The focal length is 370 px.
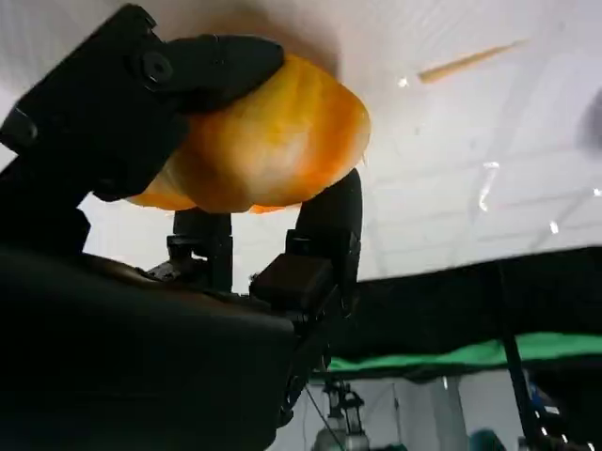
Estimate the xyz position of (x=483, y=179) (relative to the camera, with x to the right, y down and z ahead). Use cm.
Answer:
(12.8, -3.5, 25.8)

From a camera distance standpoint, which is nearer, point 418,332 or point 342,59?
point 342,59

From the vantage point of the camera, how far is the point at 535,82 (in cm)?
17.0

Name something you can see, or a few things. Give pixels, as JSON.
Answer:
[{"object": "bread", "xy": [265, 143]}]

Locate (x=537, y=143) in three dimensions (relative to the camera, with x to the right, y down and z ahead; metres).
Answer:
(0.142, -0.052, 0.219)

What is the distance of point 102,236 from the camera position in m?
0.32

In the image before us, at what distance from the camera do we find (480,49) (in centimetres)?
15.2

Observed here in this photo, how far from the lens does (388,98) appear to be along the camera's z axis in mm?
177

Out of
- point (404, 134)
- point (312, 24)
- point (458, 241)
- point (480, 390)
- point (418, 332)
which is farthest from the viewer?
point (480, 390)

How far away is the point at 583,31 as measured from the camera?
14.6 cm

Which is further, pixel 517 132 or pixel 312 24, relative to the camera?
pixel 517 132

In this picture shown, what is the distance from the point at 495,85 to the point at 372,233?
0.617 feet

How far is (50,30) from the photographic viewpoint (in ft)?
0.46

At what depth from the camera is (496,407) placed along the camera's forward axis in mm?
1550

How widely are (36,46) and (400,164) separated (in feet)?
0.64

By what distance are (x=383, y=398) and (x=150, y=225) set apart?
1.66 m

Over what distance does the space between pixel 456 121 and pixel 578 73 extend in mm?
54

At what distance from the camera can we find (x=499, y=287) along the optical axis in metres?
0.76
